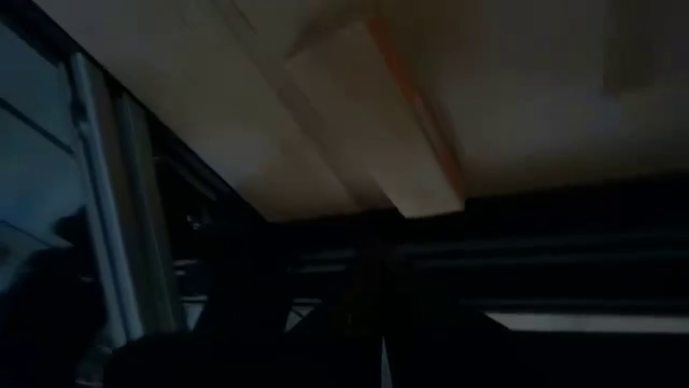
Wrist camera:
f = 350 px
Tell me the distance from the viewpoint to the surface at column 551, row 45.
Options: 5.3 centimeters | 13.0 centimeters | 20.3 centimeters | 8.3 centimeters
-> 8.3 centimeters
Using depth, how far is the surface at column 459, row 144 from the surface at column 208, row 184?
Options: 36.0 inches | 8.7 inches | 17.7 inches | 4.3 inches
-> 4.3 inches
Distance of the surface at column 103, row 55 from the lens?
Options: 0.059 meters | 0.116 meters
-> 0.116 meters
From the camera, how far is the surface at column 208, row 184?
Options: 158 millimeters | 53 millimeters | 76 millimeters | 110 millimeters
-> 158 millimeters
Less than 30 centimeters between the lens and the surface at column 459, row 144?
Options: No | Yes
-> Yes
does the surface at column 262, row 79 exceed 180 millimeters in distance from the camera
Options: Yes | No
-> No
